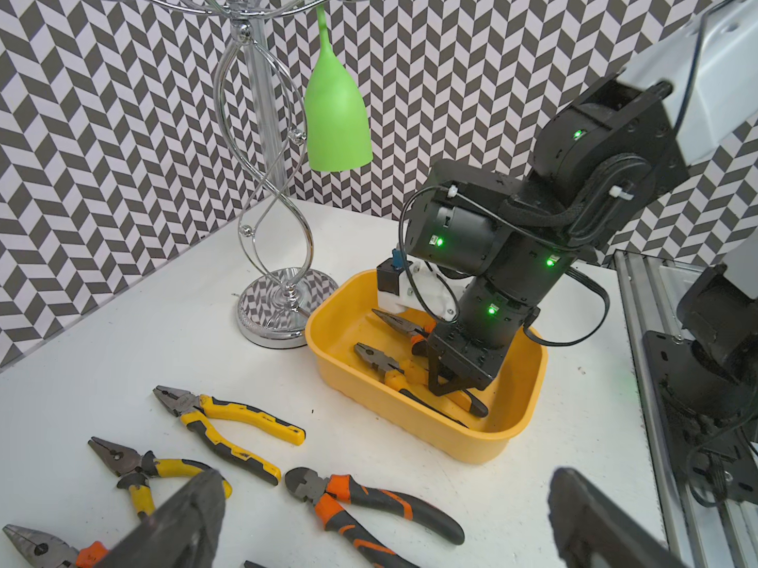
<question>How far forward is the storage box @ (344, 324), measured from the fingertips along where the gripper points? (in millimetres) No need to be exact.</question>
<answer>317 millimetres.</answer>
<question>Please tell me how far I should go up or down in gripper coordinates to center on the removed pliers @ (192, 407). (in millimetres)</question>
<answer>Down: 186 millimetres.</answer>
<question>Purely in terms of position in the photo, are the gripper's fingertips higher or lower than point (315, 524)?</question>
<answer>Higher.</answer>
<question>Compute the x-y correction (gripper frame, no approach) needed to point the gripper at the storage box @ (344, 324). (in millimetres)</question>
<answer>Left: 30 millimetres, down: 165 millimetres.</answer>
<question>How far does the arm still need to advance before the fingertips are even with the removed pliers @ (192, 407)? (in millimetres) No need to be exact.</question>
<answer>203 millimetres.</answer>
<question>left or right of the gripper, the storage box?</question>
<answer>Left.</answer>
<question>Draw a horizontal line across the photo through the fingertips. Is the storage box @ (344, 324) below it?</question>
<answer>No.</answer>
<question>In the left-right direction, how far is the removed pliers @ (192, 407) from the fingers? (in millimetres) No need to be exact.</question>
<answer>Left: 183 millimetres.</answer>
